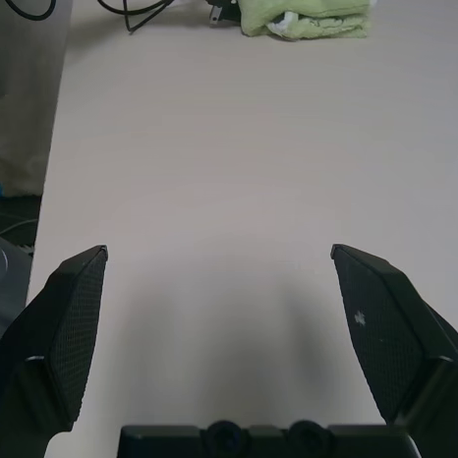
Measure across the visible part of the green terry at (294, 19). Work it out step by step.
Physical size ≈ 13.8 cm
Edge pixels: (242, 19), (368, 19)
Size in pixels = 368 - 242 = 126 px
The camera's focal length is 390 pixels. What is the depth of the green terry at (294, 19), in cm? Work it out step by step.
Distance from the camera = focal length · physical size / size in pixels = 390 · 13.8 / 126 = 42.7 cm
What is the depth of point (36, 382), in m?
0.080
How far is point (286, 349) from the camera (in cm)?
20.0
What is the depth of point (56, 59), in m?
1.021
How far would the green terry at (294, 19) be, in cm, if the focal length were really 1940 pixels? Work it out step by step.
Distance from the camera = focal length · physical size / size in pixels = 1940 · 13.8 / 126 = 212.5 cm
